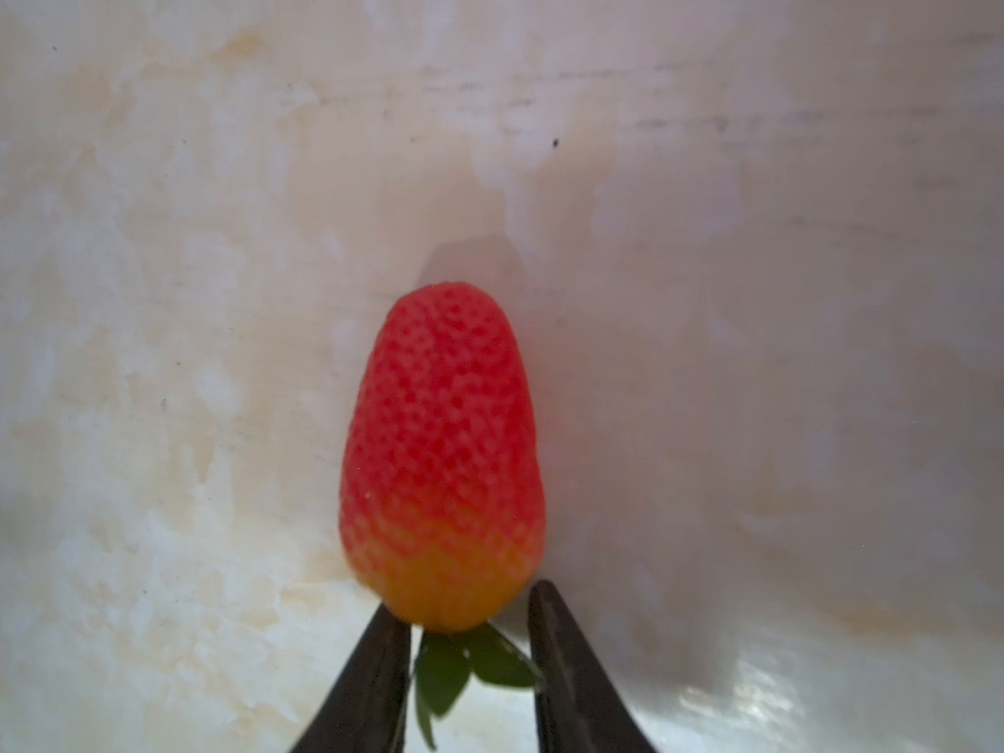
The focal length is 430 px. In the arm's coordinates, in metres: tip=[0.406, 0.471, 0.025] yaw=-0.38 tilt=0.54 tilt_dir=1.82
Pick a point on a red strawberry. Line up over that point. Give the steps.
Red strawberry: at (440, 536)
Going straight down, the gripper lands at: (473, 613)
Error right in the image ≈ 0.003 m
Error up in the image ≈ 0.025 m
Image right, in the arm's axes = (cos(yaw), sin(yaw)) = (cos(-0.38), sin(-0.38)) = (0.929, -0.371)
Image up, in the arm's axes = (-sin(yaw), cos(yaw)) = (0.371, 0.929)
Move = error right * image right + error up * image up = 0.003 * (0.929, -0.371) + 0.025 * (0.371, 0.929) = (0.012, 0.022) m
New position = tip + move = (0.406, 0.471) + (0.012, 0.022) = (0.418, 0.493) m
Length of the move = sqrt(0.012^2 + 0.022^2) = 0.025 m
Lined up to begin with (within 0.02 m)? 0.025 >= 0.02, so no
